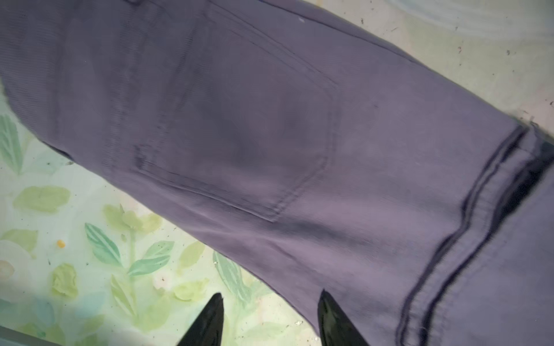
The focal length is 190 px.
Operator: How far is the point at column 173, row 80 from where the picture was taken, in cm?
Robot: 15.7 cm
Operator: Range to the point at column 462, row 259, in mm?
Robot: 163 mm
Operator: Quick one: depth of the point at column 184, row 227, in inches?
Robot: 7.2 in
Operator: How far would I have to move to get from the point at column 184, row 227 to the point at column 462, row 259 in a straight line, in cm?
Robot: 24.5 cm
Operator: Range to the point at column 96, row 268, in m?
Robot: 0.193 m
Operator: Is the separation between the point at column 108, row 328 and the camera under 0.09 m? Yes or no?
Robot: no
